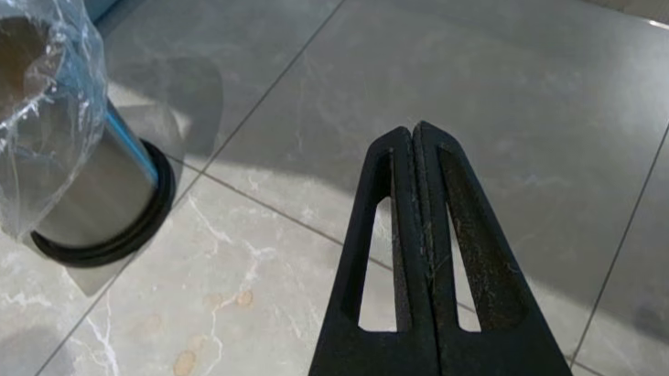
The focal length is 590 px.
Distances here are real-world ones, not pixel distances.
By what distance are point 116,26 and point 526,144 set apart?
77.2 centimetres

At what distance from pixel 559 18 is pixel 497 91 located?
0.625 ft

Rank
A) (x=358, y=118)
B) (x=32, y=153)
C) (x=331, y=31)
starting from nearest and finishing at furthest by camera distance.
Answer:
1. (x=32, y=153)
2. (x=358, y=118)
3. (x=331, y=31)

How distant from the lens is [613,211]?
781mm

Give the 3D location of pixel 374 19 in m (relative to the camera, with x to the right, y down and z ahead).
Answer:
(0.073, -0.297, 1.029)

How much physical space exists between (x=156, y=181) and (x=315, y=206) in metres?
0.24

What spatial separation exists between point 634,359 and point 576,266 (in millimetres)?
130

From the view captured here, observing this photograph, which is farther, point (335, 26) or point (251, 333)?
point (335, 26)

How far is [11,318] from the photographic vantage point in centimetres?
84.5

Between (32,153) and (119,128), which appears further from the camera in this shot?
(119,128)

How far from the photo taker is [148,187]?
0.87m

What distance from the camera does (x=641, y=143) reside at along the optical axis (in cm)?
82.7

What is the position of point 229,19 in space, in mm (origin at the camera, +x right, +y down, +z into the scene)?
(-190, -308, 1078)

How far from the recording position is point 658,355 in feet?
2.23

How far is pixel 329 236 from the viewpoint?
2.734 feet

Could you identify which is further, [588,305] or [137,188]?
[137,188]

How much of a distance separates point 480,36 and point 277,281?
0.53 m

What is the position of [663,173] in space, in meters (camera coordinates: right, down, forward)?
(0.464, -0.020, 0.795)

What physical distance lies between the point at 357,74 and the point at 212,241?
35.9 centimetres

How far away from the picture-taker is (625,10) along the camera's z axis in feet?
3.15

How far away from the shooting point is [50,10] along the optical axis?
717 millimetres

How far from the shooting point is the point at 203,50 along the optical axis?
1048 mm

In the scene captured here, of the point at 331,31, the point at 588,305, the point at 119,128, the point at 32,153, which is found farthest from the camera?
the point at 331,31
